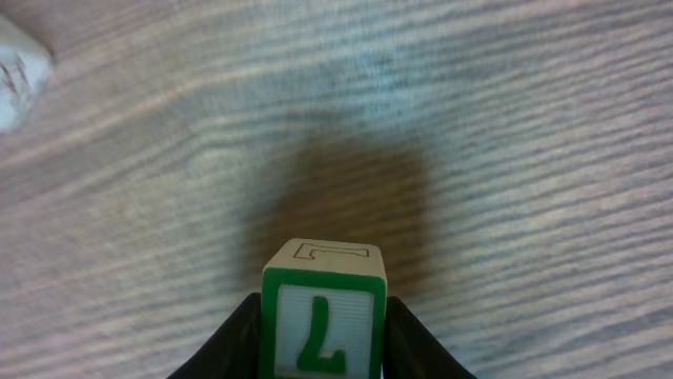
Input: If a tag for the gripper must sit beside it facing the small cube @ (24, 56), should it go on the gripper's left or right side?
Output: Left
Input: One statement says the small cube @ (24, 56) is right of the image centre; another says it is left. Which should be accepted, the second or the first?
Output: The second
